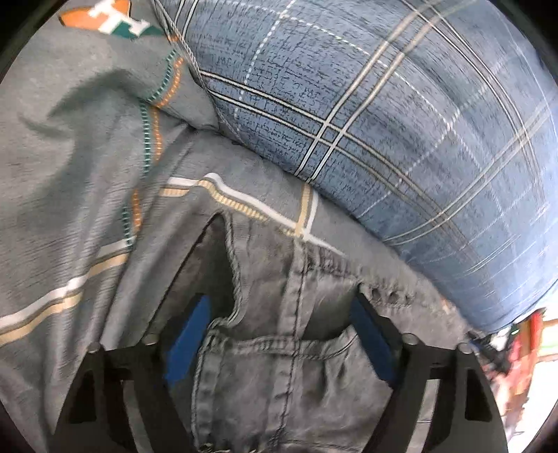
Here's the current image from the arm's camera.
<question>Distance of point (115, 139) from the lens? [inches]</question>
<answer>about 4 inches</answer>
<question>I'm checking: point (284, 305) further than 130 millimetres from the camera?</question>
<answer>yep</answer>
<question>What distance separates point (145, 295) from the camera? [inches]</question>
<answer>about 5 inches</answer>
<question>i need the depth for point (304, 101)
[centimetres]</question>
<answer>about 17 centimetres</answer>
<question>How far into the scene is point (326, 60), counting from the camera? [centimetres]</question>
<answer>about 13 centimetres</answer>
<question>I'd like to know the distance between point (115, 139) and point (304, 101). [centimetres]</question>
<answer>about 16 centimetres</answer>
